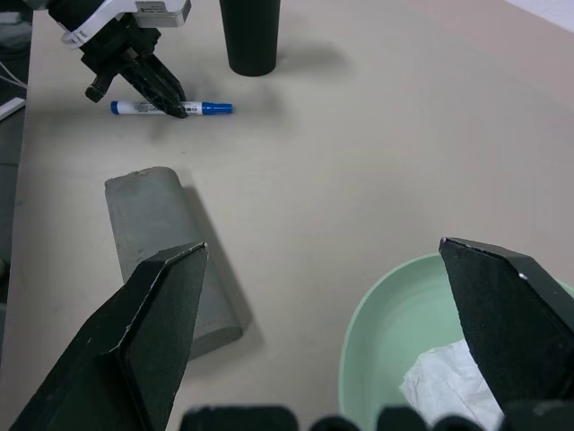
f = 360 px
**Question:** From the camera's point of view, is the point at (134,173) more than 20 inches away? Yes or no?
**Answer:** no

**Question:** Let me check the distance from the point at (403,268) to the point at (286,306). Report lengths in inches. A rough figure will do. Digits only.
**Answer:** 3

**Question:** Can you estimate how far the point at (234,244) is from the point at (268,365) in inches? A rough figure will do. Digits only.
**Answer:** 4

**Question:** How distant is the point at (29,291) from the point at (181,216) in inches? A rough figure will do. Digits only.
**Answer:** 5

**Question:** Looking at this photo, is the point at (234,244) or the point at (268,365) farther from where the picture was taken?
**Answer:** point at (234,244)

